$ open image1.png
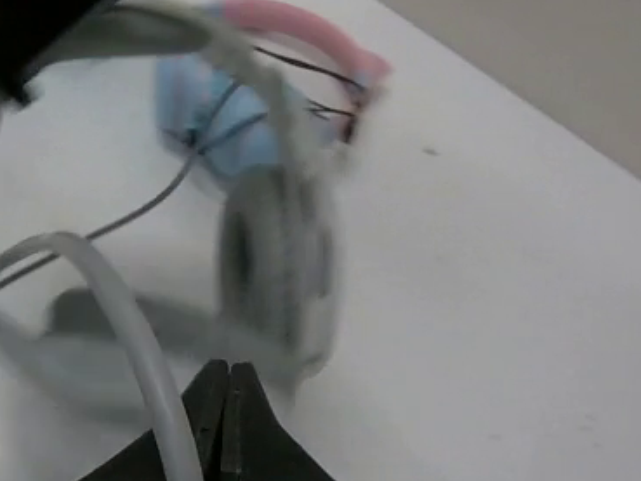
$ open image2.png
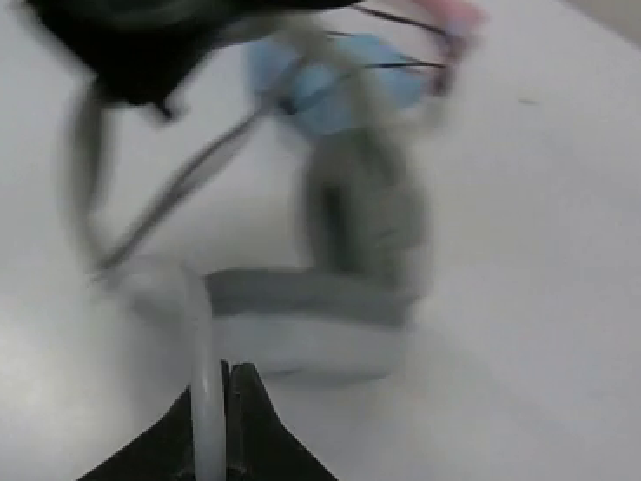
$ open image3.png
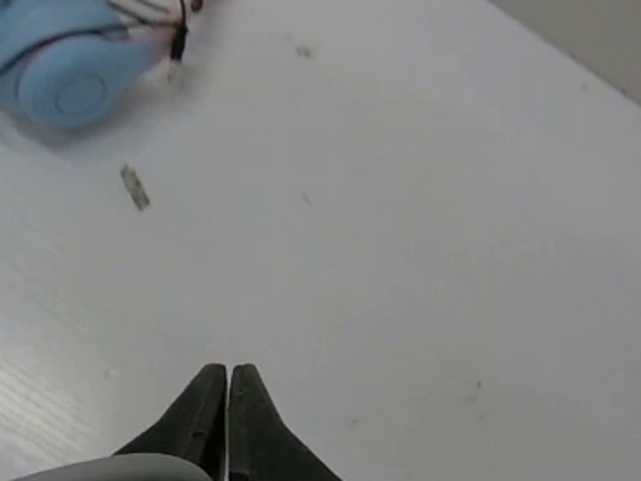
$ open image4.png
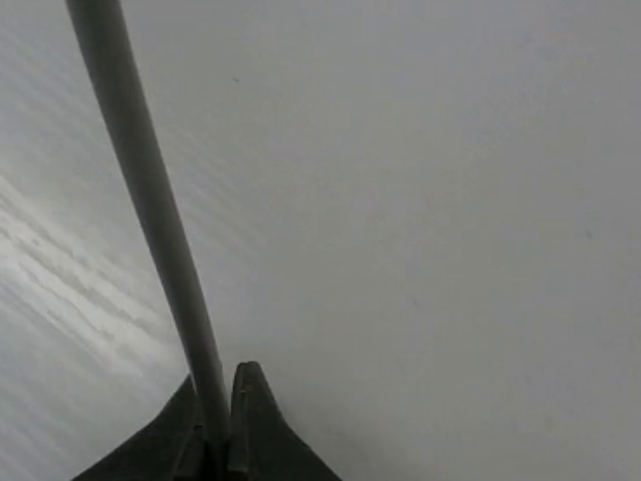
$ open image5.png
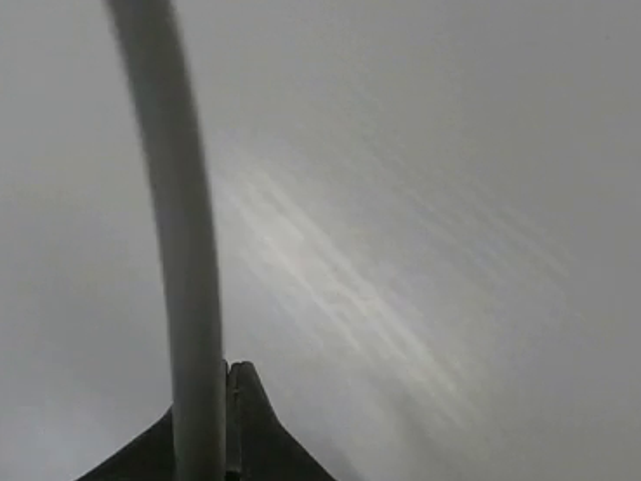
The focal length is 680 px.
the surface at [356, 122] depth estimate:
23.2 cm.
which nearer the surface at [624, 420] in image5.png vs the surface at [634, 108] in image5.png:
The surface at [624, 420] in image5.png.
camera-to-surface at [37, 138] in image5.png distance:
25.9 cm.
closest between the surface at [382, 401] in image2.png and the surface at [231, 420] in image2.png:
The surface at [231, 420] in image2.png.
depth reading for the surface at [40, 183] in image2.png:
49.4 cm.
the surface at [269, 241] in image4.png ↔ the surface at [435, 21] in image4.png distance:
7.9 cm.
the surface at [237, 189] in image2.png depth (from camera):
52.9 cm.
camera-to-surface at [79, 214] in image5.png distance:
24.3 cm.
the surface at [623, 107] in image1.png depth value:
68.3 cm.
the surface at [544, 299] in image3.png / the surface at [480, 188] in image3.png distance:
9.1 cm.
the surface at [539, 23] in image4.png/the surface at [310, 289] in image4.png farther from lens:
The surface at [539, 23] in image4.png.
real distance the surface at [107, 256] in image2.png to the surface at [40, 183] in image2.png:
8.0 cm.
